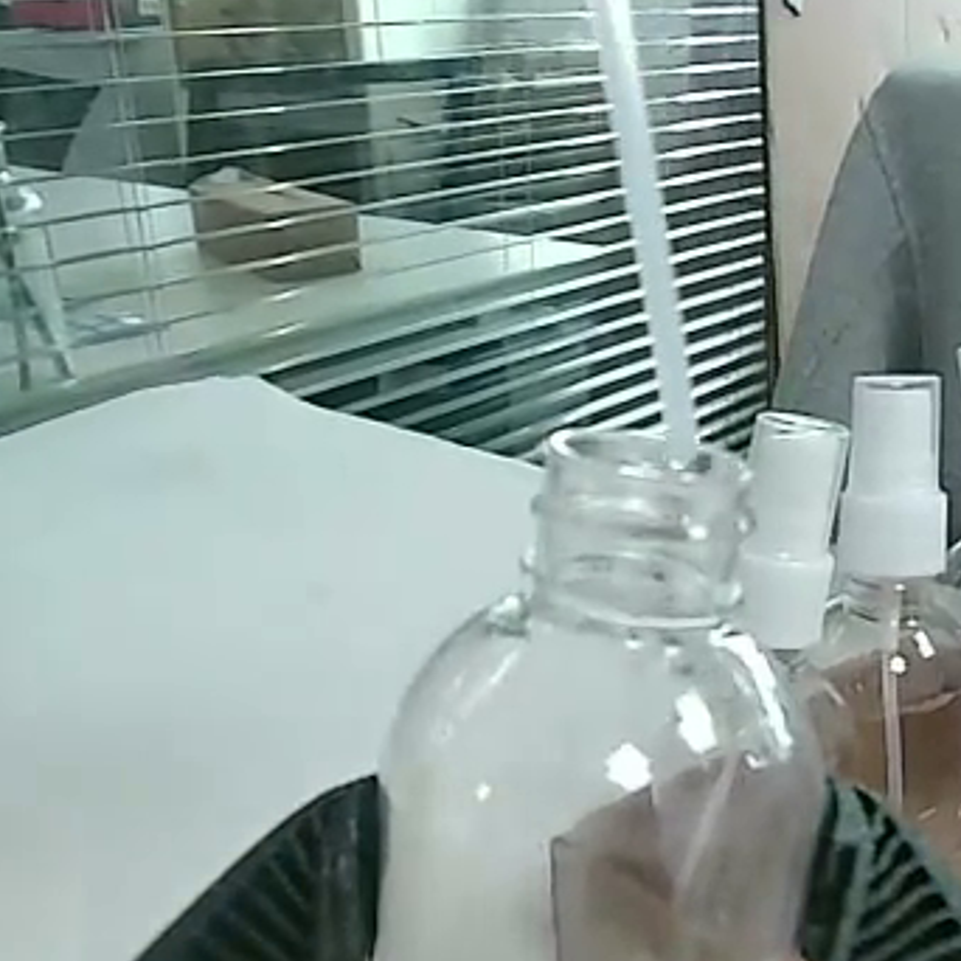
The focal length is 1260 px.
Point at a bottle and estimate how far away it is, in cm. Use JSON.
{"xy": [605, 779], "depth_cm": 11.6}
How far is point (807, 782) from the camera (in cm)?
12.3
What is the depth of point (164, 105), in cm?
80.1
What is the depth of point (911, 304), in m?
0.56
